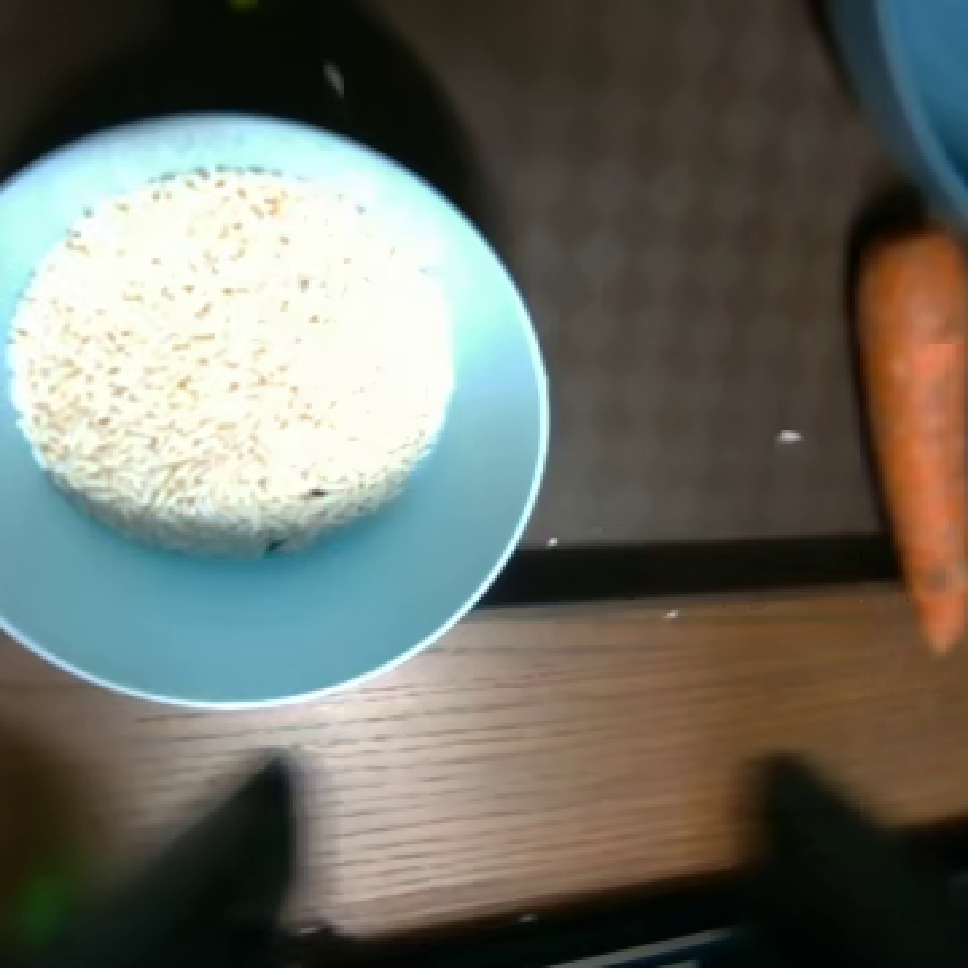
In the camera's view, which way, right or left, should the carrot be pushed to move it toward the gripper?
left
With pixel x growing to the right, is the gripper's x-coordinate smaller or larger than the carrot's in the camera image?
smaller
